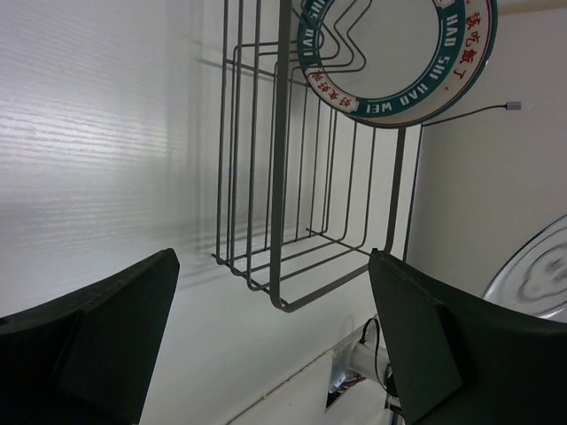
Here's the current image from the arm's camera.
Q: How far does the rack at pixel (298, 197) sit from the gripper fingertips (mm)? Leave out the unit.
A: 332
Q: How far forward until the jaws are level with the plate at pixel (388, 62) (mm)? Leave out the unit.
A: 321
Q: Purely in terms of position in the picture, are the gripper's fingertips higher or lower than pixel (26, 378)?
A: higher
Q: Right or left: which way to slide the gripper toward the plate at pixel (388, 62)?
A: right
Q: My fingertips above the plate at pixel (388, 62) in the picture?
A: no
